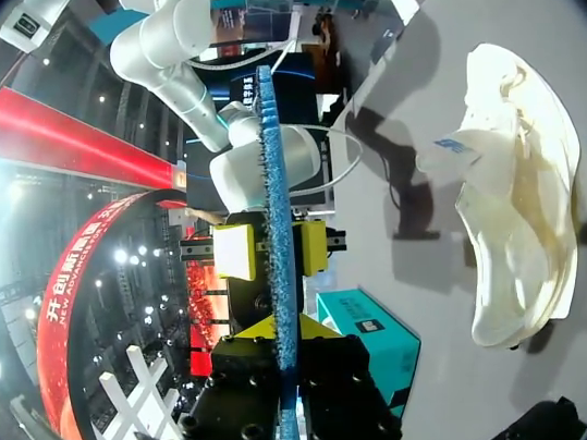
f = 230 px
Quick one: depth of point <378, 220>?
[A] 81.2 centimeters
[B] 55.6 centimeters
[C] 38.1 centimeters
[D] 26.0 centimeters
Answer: [B]
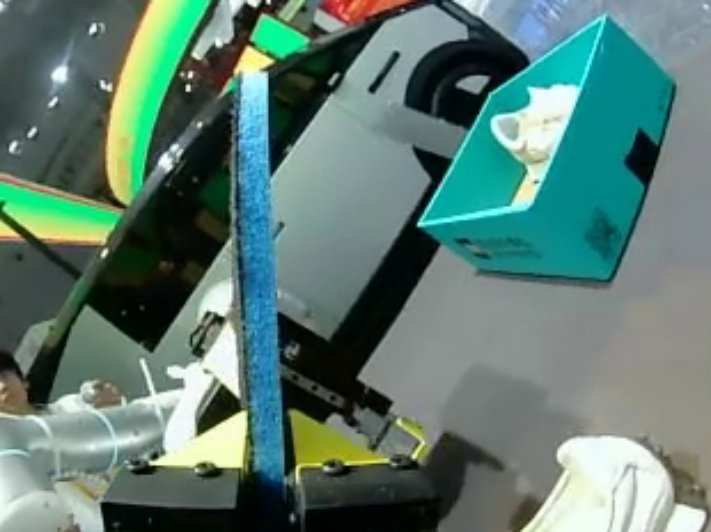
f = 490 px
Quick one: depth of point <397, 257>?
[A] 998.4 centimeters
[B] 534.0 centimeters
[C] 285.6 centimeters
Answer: [C]
